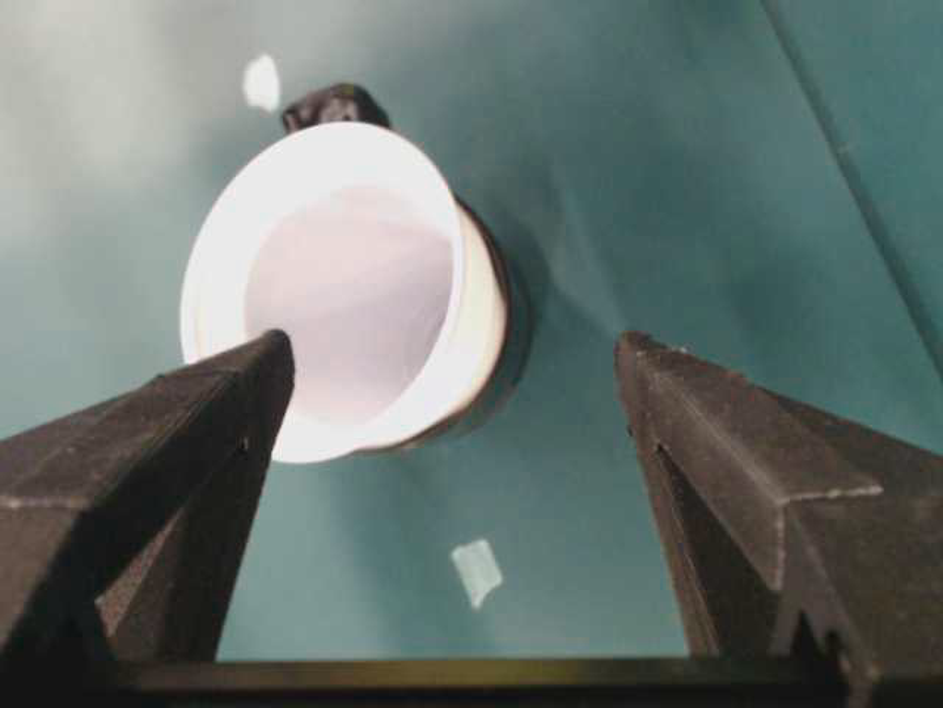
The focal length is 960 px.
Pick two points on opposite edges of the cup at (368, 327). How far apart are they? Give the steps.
Real size ≈ 8.2 cm
Endpoints: (233, 179), (453, 420)
Size in the image = sqrt((453 - 233)^2 + (420 - 179)^2) = 326 px
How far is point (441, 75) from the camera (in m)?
0.313
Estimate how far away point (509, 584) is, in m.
0.302
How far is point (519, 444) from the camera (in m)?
0.304
